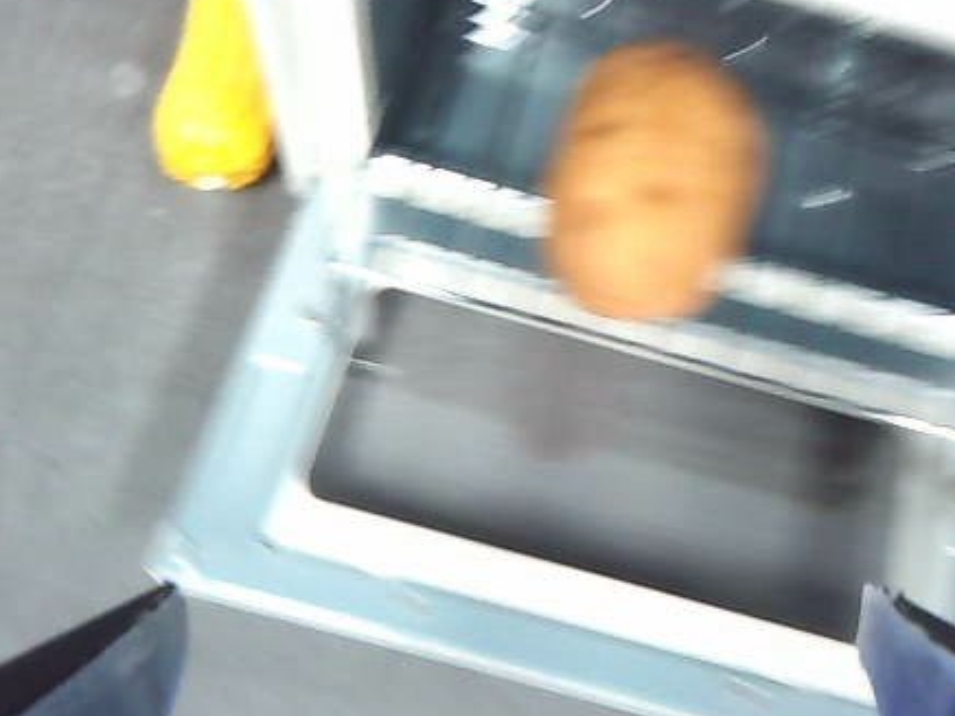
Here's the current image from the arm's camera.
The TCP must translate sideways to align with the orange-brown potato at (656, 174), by three centimetres right.
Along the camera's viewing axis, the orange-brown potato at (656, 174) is twenty-eight centimetres out.
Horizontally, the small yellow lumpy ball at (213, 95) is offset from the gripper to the left.
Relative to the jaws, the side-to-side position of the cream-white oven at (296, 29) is seven centimetres left.
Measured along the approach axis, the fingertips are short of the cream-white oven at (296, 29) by nineteen centimetres.
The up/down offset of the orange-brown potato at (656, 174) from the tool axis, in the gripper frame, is four centimetres up.
